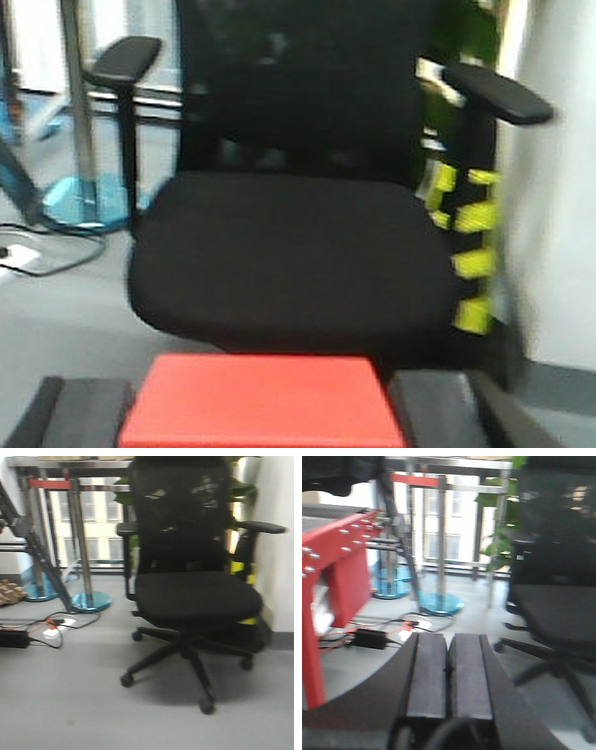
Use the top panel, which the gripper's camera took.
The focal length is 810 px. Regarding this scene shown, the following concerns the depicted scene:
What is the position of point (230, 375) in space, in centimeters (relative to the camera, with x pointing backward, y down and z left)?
(-10.3, 1.9, 0.9)

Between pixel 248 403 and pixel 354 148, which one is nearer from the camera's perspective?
pixel 248 403

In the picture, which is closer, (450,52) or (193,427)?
(193,427)

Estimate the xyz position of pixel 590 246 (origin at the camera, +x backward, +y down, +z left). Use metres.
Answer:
(-1.564, 0.042, -0.549)

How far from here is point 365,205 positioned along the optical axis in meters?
1.39

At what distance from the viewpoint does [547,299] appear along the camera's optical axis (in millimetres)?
1661

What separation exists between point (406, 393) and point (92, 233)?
6.661ft

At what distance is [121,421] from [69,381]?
0.01 m

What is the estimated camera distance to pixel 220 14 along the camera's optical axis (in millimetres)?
1446

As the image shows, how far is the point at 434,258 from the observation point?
1.21 m

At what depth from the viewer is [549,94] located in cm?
158.2

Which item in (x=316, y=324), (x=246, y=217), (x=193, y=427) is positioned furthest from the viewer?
(x=246, y=217)

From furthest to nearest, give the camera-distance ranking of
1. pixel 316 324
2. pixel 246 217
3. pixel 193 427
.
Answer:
1. pixel 246 217
2. pixel 316 324
3. pixel 193 427

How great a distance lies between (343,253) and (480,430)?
1143mm

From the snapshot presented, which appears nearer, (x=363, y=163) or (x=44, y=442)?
(x=44, y=442)

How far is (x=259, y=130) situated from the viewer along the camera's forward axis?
1539mm

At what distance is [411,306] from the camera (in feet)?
3.63

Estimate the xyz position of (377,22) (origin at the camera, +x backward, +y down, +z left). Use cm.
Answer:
(-141.4, -35.3, -13.8)

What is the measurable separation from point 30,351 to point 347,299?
79.6 centimetres

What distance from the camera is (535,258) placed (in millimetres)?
1723

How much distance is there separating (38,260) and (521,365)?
113.6 centimetres

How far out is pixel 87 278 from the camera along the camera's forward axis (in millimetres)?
1871
